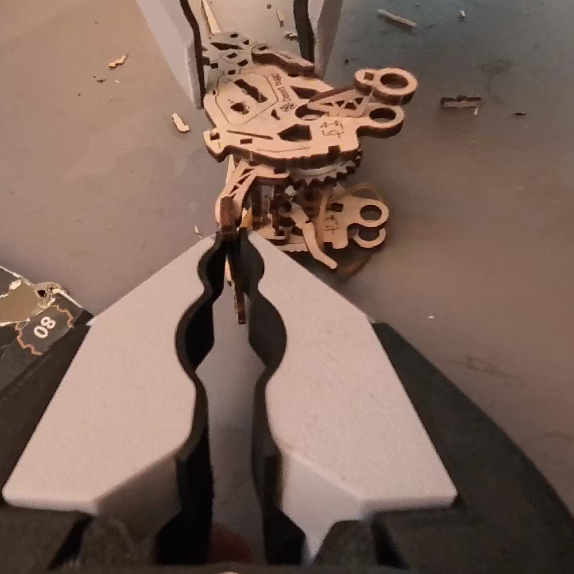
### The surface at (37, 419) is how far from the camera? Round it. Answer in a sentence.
The surface at (37, 419) sits about 0.07 m away.

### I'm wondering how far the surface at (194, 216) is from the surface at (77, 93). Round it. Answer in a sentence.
My estimate is 0.10 m.

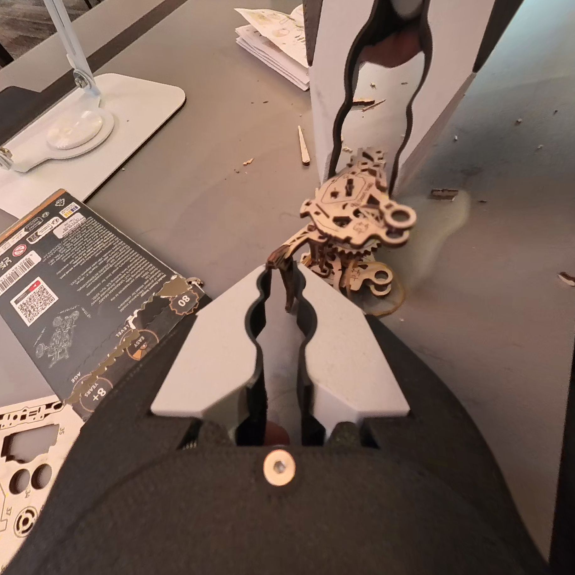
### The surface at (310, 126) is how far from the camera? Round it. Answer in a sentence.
The surface at (310, 126) sits about 0.26 m away.

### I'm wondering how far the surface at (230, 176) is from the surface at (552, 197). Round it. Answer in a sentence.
My estimate is 0.26 m.

